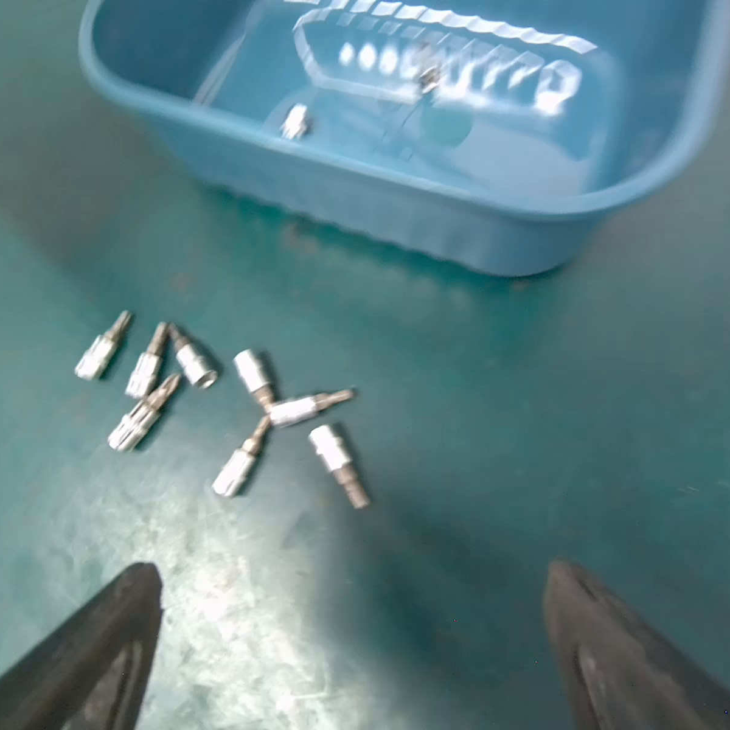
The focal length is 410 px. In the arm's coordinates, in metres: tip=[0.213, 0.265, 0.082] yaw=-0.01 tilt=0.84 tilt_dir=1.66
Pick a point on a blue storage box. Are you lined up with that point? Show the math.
Blue storage box: at (498, 117)
Spot straight below the gripper: (373, 569)
Offset right in the picture ≈ 0.073 m
Offset up in the picture ≈ 0.209 m
Picture right, in the arm's axes = (cos(yaw), sin(yaw)) = (cos(-0.01), sin(-0.01)) = (1.000, -0.010)
Picture up, in the arm's axes = (-sin(yaw), cos(yaw)) = (0.010, 1.000)
Move = offset right * picture right + offset up * picture up = 0.073 * (1.000, -0.010) + 0.209 * (0.010, 1.000) = (0.075, 0.208) m
New position = tip + move = (0.213, 0.265) + (0.075, 0.208) = (0.288, 0.473) m
Distance to move = sqrt(0.075^2 + 0.208^2) = 0.221 m
Lined up (within 0.02 m)? 0.221 >= 0.02, so no
